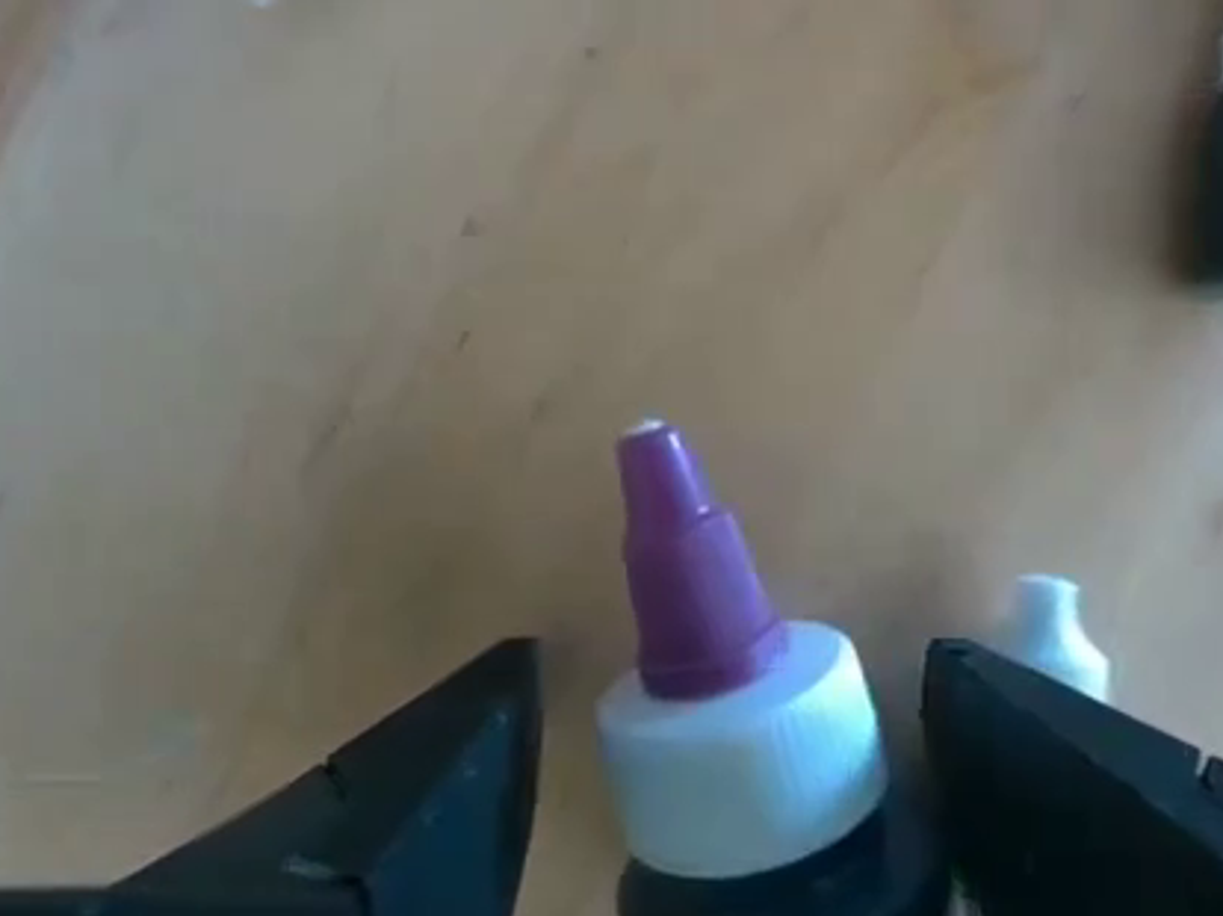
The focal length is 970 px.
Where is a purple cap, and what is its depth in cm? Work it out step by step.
Position in the image: (710, 624)
Edge pixels: (685, 445), (717, 691)
Size in pixels = sqrt((717 - 685)**2 + (691 - 445)**2) = 248 px
Real size ~ 2.3 cm
Depth = focal length * real size / size in pixels = 970 * 2.3 / 248 = 9.0 cm
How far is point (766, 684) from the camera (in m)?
0.087
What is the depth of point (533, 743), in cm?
9.9
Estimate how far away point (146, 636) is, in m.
0.101
